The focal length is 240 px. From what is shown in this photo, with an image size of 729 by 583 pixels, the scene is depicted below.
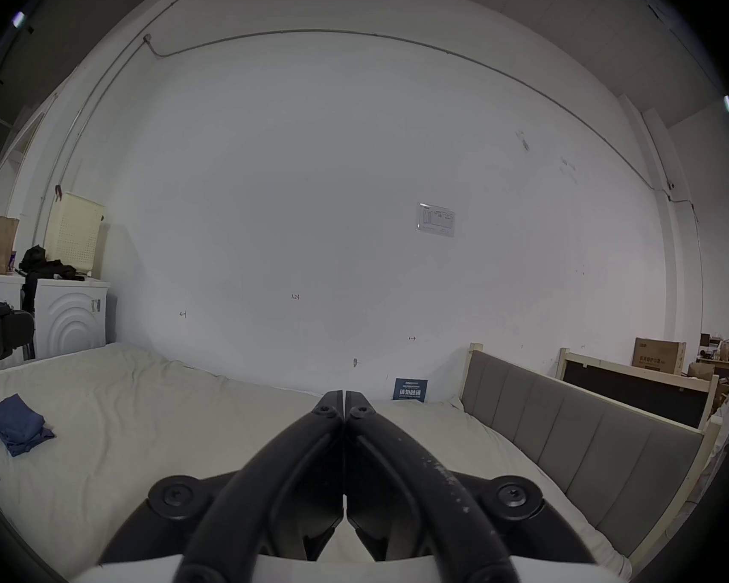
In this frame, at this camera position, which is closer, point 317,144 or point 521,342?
point 317,144

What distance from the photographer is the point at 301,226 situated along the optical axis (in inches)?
46.06

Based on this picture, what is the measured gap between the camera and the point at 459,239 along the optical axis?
4.130 feet

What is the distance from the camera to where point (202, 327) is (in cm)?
109.7

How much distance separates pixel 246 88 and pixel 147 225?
1139mm

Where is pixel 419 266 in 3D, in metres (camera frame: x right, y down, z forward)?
(0.284, -0.130, 1.230)

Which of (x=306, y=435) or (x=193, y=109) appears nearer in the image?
(x=306, y=435)

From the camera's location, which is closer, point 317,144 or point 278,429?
point 278,429

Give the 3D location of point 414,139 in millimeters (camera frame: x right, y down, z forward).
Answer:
(308, -898, 1246)

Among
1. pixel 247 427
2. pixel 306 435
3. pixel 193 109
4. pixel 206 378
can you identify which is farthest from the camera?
pixel 193 109

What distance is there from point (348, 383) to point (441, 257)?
0.807 metres

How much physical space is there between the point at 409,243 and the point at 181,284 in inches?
50.07

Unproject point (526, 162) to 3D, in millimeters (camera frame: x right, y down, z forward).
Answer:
(1187, -917, 1339)

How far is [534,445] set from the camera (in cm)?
54.9

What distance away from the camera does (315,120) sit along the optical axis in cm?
118.5

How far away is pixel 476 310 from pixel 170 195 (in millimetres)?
1937

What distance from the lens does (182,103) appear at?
108.3 cm

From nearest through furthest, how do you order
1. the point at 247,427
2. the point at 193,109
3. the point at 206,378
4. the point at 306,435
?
the point at 306,435
the point at 247,427
the point at 206,378
the point at 193,109

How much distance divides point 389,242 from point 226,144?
1146 mm

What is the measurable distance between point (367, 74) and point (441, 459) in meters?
2.114

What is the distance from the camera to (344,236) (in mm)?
1192

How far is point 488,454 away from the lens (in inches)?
24.90

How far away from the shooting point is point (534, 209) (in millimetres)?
1331
